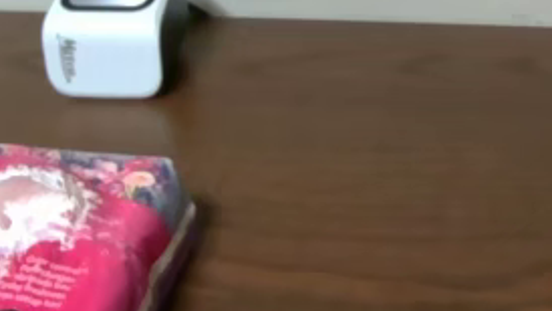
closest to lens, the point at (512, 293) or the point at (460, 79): the point at (512, 293)
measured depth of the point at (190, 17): 0.633 m
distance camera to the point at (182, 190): 0.341 m
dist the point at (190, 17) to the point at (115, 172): 0.334 m
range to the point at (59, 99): 0.513 m
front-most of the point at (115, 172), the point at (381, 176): the point at (115, 172)
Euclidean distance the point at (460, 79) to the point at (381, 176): 0.143 m
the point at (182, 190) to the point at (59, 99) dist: 0.215 m
